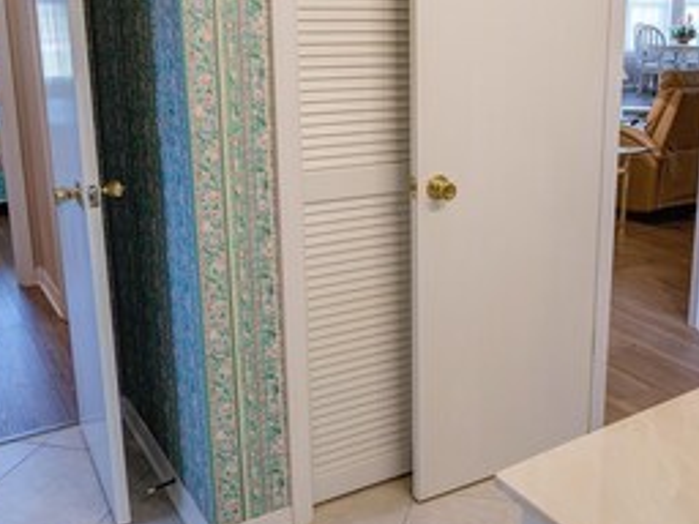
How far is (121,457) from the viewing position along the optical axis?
2.39m

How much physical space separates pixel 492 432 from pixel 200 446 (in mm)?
832

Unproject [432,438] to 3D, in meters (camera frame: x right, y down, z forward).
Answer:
(0.24, 0.49, 2.39)

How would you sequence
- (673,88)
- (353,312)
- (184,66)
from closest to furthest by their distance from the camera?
1. (184,66)
2. (353,312)
3. (673,88)

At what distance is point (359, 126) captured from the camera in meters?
2.17

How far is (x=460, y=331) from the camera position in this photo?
7.57 feet

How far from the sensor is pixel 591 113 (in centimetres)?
232

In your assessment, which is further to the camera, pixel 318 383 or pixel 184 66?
pixel 318 383

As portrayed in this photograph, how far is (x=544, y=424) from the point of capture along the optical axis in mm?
2569

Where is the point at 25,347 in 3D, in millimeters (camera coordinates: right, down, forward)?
(-1318, 340, 3701)

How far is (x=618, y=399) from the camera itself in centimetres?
304

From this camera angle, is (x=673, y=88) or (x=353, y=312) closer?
(x=353, y=312)

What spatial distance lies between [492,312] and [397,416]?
43cm

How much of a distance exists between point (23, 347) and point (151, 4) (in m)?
2.11

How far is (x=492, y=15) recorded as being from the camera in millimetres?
2061

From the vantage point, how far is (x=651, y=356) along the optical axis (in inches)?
134

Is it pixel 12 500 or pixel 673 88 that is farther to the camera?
pixel 673 88

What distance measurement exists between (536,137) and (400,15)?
1.62 feet

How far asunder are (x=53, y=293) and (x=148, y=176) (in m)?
2.07

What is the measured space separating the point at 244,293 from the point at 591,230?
1.04 m

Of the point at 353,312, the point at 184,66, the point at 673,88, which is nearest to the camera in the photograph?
the point at 184,66

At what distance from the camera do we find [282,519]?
233 centimetres

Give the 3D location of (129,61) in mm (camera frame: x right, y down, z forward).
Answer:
(-602, -564, 2381)
